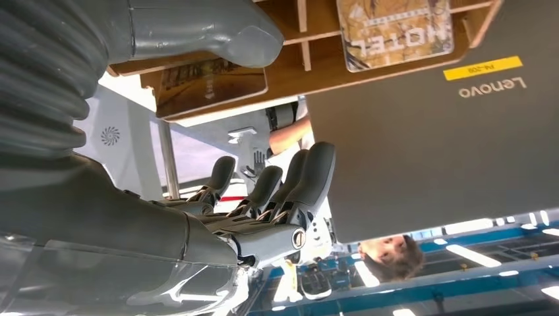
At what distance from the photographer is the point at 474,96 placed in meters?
0.28

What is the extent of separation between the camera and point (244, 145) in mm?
3895

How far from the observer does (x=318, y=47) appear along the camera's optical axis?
181mm

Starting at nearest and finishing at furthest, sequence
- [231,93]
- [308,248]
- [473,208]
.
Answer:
[231,93], [473,208], [308,248]

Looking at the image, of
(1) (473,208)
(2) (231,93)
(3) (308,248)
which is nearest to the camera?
(2) (231,93)

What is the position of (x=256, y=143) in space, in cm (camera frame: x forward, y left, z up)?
(386.5, 30.1, 23.8)

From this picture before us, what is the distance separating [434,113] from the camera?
27.4 cm

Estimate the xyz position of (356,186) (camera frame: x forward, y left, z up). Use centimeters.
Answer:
(26.3, -7.2, -2.3)

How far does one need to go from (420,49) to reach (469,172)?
0.16 metres

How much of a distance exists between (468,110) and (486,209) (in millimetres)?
96

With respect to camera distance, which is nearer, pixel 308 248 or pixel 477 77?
pixel 477 77

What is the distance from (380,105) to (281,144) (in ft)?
2.57

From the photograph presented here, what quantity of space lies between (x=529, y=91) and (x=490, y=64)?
44 millimetres

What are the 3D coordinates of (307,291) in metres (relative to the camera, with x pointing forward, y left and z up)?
(2.032, -0.210, -0.939)

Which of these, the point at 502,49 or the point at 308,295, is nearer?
the point at 502,49

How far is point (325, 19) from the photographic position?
150mm

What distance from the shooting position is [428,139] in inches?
10.52

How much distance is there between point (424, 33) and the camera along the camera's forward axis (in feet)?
0.48

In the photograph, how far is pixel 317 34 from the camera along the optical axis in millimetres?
149

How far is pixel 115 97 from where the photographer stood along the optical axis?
1318mm

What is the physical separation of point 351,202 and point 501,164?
0.14 meters

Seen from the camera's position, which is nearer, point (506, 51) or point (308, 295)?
point (506, 51)

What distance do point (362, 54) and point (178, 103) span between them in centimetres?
9.8
